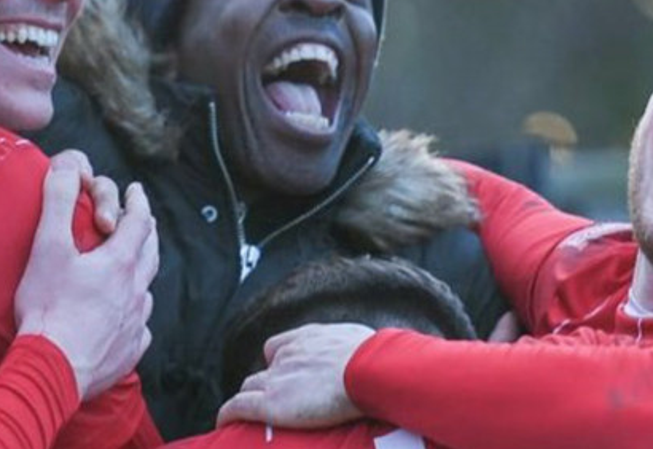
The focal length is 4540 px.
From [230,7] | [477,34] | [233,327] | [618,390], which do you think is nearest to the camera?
[618,390]

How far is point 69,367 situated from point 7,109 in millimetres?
1226

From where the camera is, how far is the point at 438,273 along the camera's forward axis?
881cm

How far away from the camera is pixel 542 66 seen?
53.0 metres

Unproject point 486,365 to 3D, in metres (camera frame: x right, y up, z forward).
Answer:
(0.23, -0.20, 6.56)

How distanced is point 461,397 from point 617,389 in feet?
0.81

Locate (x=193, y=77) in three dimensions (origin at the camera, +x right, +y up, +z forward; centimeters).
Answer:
(-27, 30, 928)

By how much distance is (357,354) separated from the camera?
681cm

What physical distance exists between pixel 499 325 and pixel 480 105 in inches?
1657

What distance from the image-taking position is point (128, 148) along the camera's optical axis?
877 cm

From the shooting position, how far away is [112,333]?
22.1ft

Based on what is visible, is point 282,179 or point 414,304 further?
point 282,179

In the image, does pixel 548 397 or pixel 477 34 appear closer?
pixel 548 397

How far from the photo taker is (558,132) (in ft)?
151

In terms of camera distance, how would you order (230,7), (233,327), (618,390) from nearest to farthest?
(618,390) < (233,327) < (230,7)

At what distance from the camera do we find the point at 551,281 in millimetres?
8396

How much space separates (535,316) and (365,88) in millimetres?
1099

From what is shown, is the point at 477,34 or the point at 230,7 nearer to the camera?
the point at 230,7

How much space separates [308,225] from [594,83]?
143ft

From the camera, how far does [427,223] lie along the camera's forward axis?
352 inches

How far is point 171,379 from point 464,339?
1.08m

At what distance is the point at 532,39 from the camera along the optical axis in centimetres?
5352

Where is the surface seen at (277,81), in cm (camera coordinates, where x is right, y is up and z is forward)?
(-10, 29, 924)
